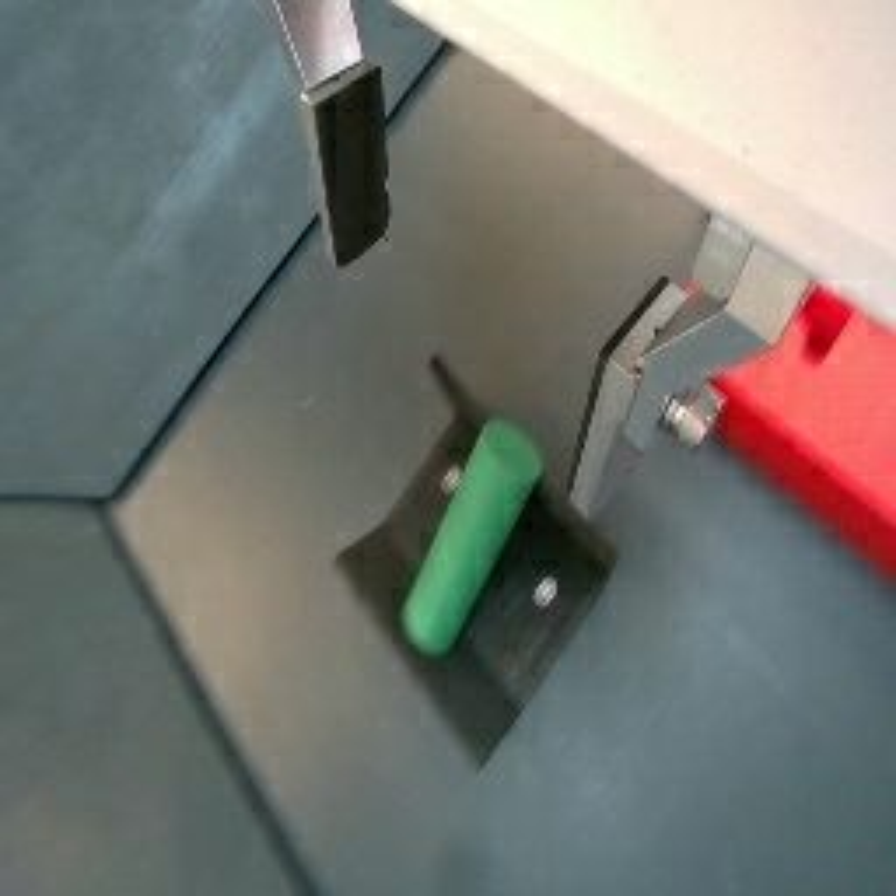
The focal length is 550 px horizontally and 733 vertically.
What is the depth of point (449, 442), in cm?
34.7
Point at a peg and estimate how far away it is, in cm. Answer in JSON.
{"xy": [467, 540], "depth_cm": 27.1}
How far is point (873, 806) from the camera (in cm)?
26.4
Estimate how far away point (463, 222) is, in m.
0.385
